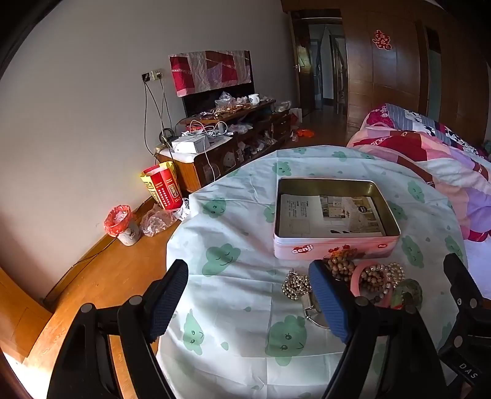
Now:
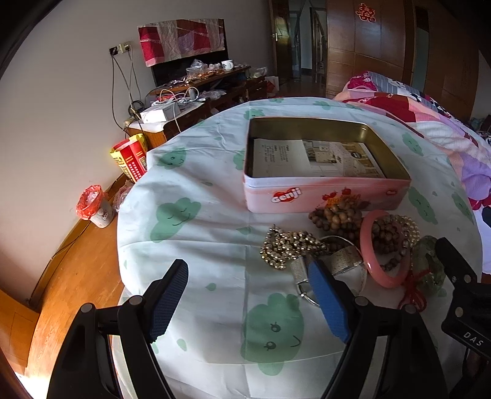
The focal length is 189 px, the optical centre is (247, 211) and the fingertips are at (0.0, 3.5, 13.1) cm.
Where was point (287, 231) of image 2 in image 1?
[301, 274]
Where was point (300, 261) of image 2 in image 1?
[307, 295]
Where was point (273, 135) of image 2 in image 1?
[296, 191]
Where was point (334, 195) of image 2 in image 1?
[337, 249]
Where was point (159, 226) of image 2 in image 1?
[208, 264]
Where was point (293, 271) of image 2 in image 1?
[303, 301]
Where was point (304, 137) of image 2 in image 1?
[321, 193]
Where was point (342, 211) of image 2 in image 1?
[340, 263]
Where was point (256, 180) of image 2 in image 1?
[282, 239]
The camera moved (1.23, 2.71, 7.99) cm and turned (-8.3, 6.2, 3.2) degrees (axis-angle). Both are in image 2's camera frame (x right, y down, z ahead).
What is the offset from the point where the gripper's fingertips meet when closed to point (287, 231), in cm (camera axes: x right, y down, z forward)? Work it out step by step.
Same point in image 1: (301, 274)
Lens distortion: too large to triangulate
Depth ≈ 18.4 cm
Right of the camera = (x − centre x) × depth ÷ focal length = (287 − 247) × 18.4 ÷ 189 = 3.9 cm
Down from the camera = (y − centre y) × depth ÷ focal length = (231 − 211) × 18.4 ÷ 189 = 1.9 cm
Offset = (right, down, depth) − fingertips = (3.9, 1.9, 18.4) − (0.0, 3.5, 13.1) = (3.9, -1.6, 5.3) cm
Would closing now pinch that exact spot? no
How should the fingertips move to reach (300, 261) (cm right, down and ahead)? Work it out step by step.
Same point in image 1: (307, 295)
Lens distortion: too large to triangulate
Depth ≈ 13.8 cm
Right of the camera ≈ 4.1 cm
Down from the camera ≈ 3.8 cm
Offset = (right, down, depth) − fingertips = (4.1, 3.8, 13.8) − (0.0, 3.5, 13.1) = (4.1, 0.3, 0.7) cm
Would closing now pinch that exact spot? maybe
